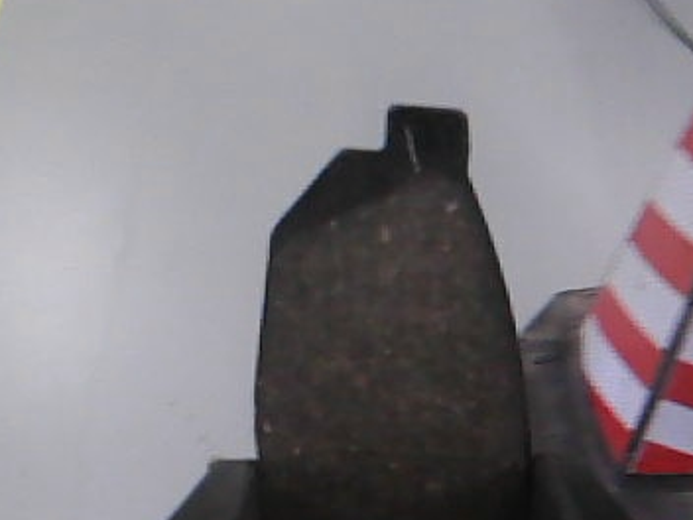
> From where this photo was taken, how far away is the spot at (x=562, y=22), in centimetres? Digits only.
161.5
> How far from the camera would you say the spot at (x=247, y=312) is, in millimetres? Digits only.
1321
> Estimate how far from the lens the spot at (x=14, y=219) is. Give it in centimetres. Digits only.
145.5
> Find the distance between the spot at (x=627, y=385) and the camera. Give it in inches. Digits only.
38.6
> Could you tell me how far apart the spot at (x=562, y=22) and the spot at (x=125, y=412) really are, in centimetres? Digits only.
94.7
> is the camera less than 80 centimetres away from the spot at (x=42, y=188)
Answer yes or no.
no
